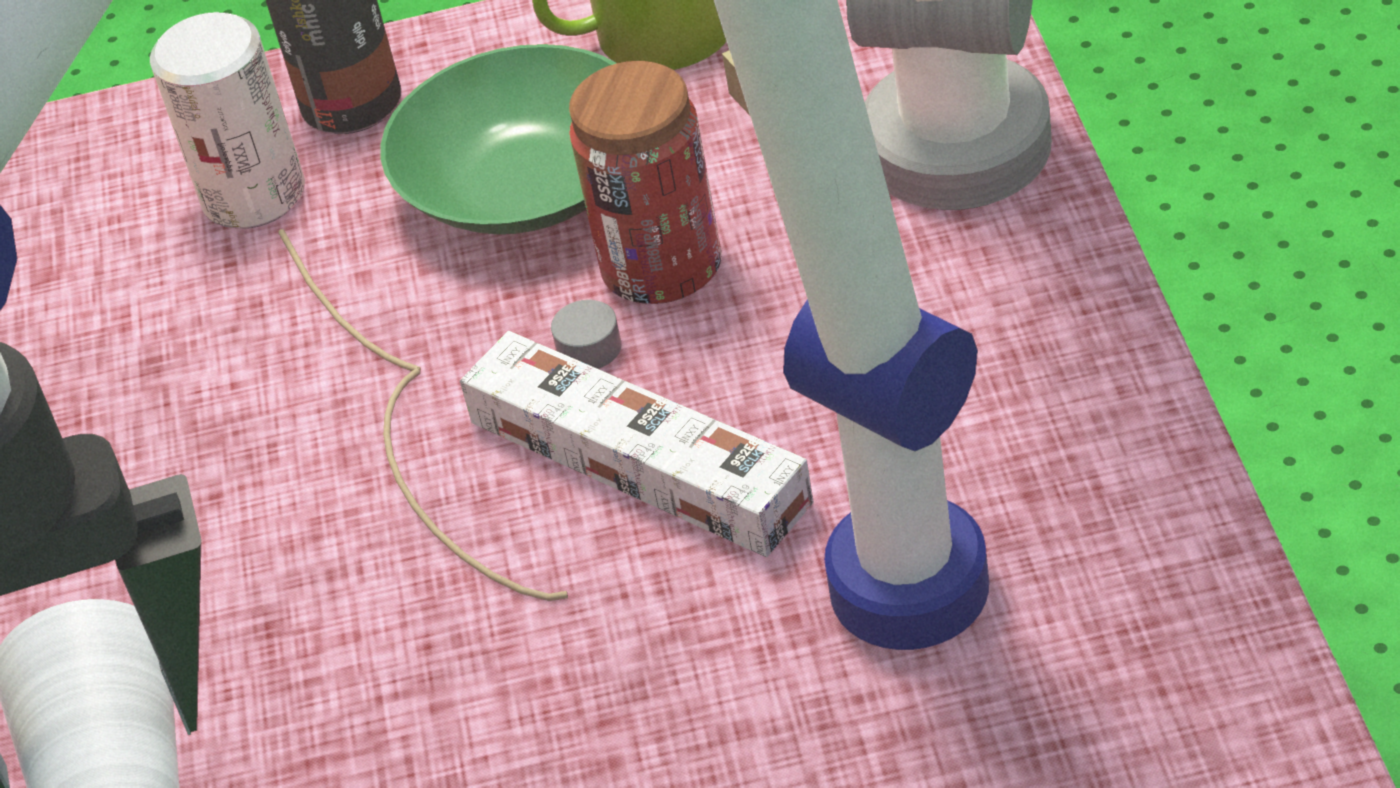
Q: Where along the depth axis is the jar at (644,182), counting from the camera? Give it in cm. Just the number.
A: 154
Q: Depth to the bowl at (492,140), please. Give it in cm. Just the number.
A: 173
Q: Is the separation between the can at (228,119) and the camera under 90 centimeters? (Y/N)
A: N
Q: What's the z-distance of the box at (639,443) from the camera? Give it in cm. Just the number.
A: 149
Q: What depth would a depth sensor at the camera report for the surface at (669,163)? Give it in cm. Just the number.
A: 154
